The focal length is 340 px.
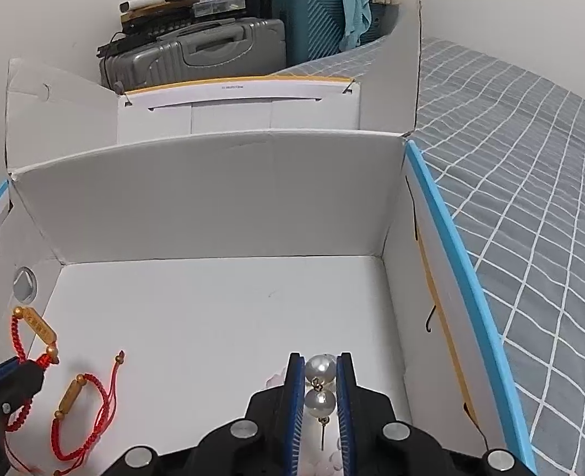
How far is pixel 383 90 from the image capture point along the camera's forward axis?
0.999ft

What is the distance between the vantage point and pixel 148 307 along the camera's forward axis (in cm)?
26.0

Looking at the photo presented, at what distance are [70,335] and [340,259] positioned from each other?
0.25m

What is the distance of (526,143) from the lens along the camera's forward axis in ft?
1.75

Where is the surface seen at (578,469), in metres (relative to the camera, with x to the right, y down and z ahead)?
(0.205, 0.160, 0.133)

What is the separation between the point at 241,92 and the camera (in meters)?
0.42

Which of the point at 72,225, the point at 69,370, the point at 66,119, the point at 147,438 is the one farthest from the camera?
the point at 66,119

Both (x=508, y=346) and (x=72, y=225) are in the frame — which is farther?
(x=72, y=225)

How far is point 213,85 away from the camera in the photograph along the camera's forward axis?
42.1 cm

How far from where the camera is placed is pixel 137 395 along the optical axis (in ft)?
0.68

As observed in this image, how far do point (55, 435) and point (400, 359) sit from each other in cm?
26.9

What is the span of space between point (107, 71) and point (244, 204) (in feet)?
2.18

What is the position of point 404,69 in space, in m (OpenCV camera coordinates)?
(0.083, -0.135, 0.233)

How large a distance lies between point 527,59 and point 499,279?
0.97 metres

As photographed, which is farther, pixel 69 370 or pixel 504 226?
pixel 504 226

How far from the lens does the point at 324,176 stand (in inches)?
9.33

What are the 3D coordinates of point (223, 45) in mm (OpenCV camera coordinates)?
(-169, -458, 700)

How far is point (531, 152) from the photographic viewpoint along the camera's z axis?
505 millimetres

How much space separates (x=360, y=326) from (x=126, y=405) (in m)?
0.18

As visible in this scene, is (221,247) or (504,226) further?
(504,226)

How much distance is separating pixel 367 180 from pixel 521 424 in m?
0.19

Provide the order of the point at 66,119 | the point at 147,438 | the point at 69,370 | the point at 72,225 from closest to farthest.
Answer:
the point at 147,438 → the point at 69,370 → the point at 72,225 → the point at 66,119

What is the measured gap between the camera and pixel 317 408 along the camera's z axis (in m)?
0.11
